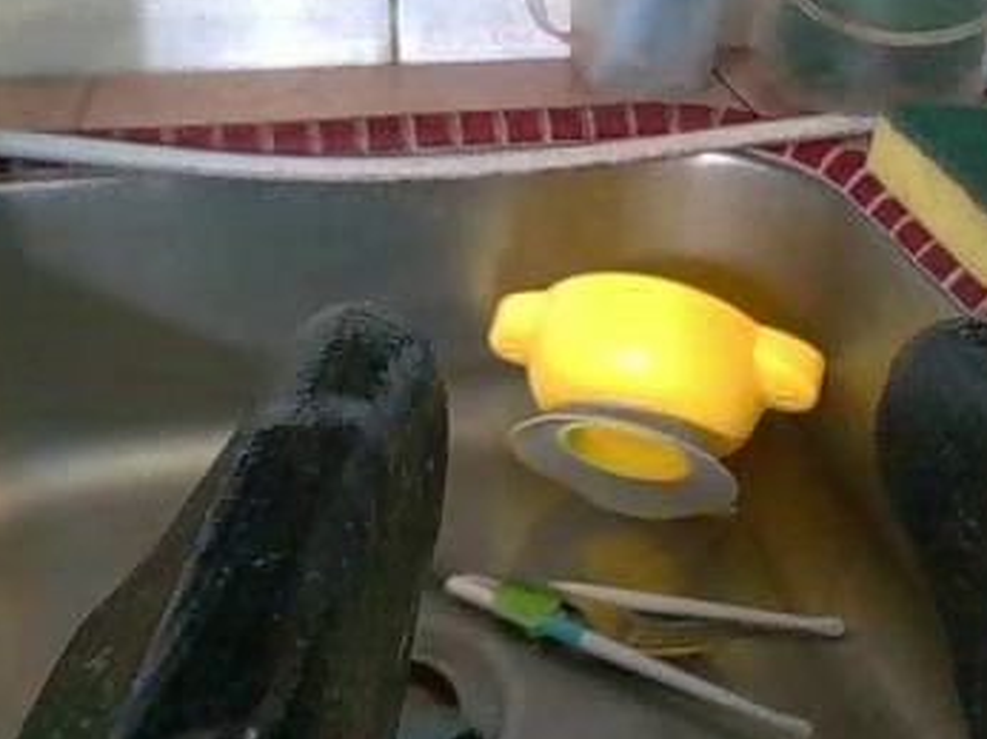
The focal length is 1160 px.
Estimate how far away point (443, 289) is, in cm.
49.6
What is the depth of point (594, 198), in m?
0.48
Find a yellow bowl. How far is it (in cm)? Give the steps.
Pixel: (643, 343)
Endpoints: (494, 316), (814, 399)
Size in pixels = sqrt((814 - 494)^2 + (399 - 316)^2) = 331 px
Real size: about 13.9 cm
Distance = focal length * real size / size in pixels = 1160 * 13.9 / 331 = 48.7 cm
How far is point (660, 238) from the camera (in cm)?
49.7
